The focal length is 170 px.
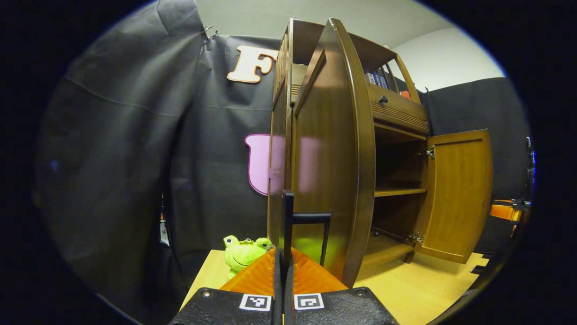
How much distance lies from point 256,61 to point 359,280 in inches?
47.08

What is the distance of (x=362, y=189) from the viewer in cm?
11.0

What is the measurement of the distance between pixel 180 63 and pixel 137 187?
511 mm

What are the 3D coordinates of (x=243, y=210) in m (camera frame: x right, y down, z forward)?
(-0.196, 0.236, 0.692)

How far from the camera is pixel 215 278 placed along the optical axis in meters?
0.40

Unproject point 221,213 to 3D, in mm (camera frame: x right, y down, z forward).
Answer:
(-288, 249, 653)

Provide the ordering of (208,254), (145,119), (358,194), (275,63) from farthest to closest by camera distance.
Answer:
(275,63), (208,254), (145,119), (358,194)

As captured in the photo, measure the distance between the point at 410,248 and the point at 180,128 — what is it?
1.02 metres

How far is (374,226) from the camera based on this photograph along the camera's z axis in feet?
2.47

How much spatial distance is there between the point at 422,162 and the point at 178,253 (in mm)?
1033

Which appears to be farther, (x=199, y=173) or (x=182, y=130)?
(x=199, y=173)

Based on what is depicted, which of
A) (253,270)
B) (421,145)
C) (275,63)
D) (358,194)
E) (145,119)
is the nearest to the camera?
(253,270)

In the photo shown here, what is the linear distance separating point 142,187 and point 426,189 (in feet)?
2.97

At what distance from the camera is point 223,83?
68.0cm

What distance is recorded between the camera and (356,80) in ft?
0.39

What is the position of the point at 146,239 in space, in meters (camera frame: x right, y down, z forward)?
(-0.412, 0.245, 0.307)

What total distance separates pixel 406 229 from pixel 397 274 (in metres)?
0.23

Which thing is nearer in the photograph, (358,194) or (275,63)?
(358,194)

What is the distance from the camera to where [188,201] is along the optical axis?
1.786ft

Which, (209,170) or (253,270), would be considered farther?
(209,170)

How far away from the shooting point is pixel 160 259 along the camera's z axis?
0.38m

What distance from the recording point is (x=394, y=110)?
0.43m

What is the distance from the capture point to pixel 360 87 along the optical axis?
0.12m
